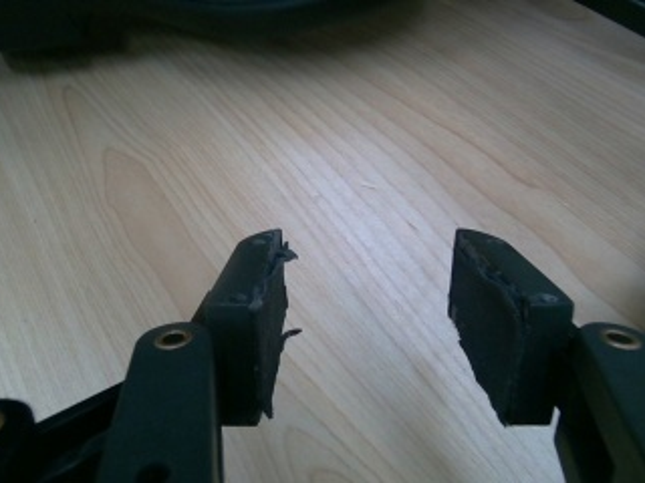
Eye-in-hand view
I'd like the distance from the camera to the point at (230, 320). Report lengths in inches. 2.9 in
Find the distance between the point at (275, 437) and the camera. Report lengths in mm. 144 mm
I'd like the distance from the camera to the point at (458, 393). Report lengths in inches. 5.6 in
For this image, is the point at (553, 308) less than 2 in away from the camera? no
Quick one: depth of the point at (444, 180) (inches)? 7.0 in
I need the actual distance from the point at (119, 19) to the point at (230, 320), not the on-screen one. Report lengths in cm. 26.2 cm
